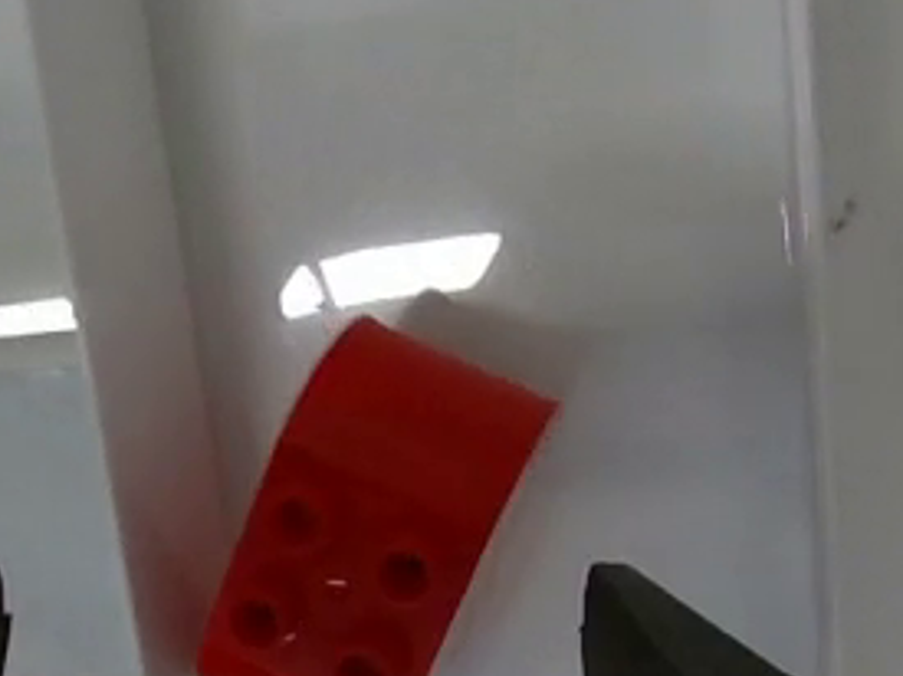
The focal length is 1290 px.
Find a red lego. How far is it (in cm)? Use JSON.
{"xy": [408, 444], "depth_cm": 17.1}
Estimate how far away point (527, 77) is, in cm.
19.0
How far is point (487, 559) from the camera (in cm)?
20.7
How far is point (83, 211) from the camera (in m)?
0.182
